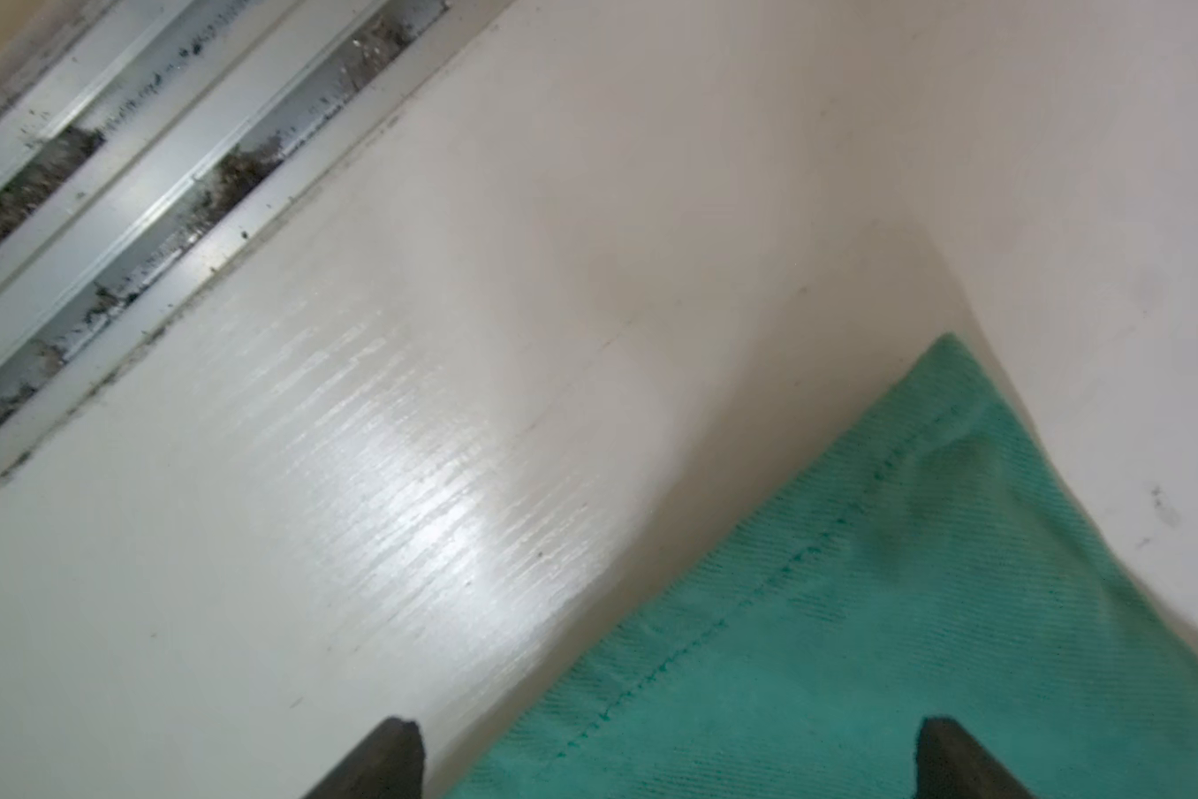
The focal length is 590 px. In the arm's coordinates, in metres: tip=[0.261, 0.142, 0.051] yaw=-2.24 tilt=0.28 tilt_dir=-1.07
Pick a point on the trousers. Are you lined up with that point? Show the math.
Trousers: pixel (879, 666)
Spot straight below the gripper: (646, 619)
Gap right in the image ≈ 0.054 m
Gap up in the image ≈ -0.013 m
Image right, in the arm's axes = (cos(yaw), sin(yaw)) = (cos(-2.24), sin(-2.24)) = (-0.620, -0.784)
Image up, in the arm's axes = (-sin(yaw), cos(yaw)) = (0.784, -0.620)
Move = gap right * image right + gap up * image up = 0.054 * (-0.620, -0.784) + (-0.013) * (0.784, -0.620) = (-0.044, -0.034) m
Target = tip + move = (0.261, 0.142) + (-0.044, -0.034) = (0.217, 0.108) m
Distance to move = sqrt((-0.044)^2 + (-0.034)^2) = 0.056 m
Lined up (within 0.02 m)? 0.056 >= 0.02, so no
